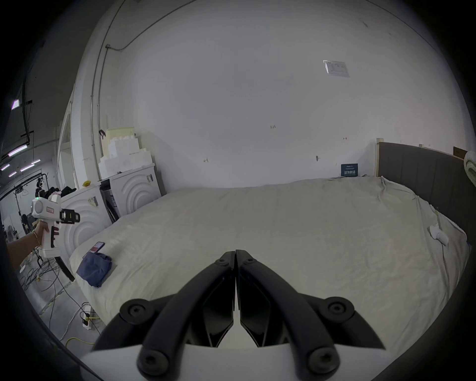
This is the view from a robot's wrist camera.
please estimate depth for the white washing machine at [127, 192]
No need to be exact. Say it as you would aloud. ninety-nine centimetres
